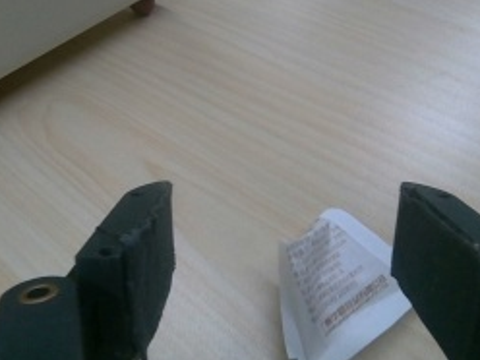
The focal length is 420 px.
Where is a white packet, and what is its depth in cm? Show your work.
Location: (333, 289)
Edges: (290, 240), (371, 342)
Apparent size = sqrt((371 - 290)**2 + (342 - 240)**2) = 130 px
True size ~ 4.0 cm
Depth = focal length * true size / apparent size = 420 * 4.0 / 130 = 12.9 cm
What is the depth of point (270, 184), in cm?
18.5
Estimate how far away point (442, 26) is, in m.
0.279
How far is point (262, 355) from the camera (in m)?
0.138
